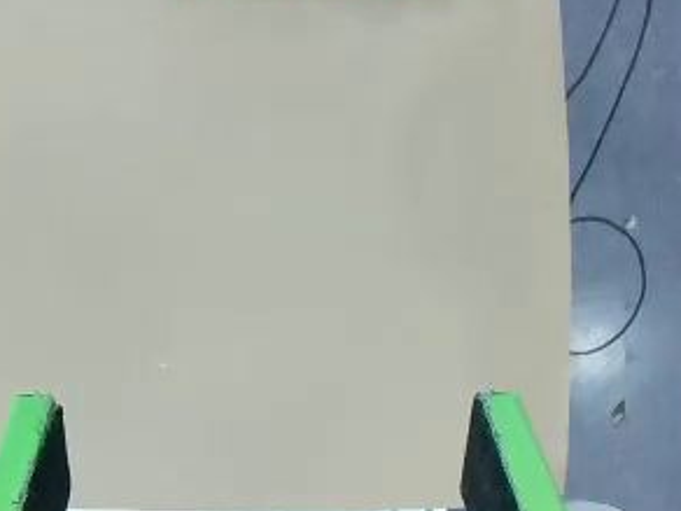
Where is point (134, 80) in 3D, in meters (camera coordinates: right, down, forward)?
(-0.135, -0.115, 0.538)

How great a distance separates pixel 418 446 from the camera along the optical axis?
0.56m

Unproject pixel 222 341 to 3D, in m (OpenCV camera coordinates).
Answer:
(-0.077, 0.057, 0.551)

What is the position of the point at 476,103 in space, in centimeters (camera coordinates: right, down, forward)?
(9.0, -9.8, 54.5)

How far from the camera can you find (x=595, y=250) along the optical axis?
4.764 ft

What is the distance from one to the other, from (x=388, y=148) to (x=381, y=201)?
0.04 metres

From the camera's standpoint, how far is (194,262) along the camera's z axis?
548mm

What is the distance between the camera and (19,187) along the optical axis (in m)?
0.54

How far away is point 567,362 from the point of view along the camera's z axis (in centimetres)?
55.8

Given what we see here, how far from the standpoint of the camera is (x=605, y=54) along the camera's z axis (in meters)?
1.43

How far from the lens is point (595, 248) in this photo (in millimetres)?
1452

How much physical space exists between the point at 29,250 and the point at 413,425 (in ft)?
0.93

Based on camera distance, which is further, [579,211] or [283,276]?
[579,211]

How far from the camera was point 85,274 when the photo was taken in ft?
1.79

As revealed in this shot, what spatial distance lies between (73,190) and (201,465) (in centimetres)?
20.5

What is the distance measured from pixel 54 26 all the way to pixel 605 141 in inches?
44.10

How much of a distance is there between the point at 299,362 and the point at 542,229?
0.18 metres

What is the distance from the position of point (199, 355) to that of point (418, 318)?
0.479ft

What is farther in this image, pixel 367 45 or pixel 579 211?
pixel 579 211

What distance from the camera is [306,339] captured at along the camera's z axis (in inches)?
21.76

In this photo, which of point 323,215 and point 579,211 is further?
point 579,211
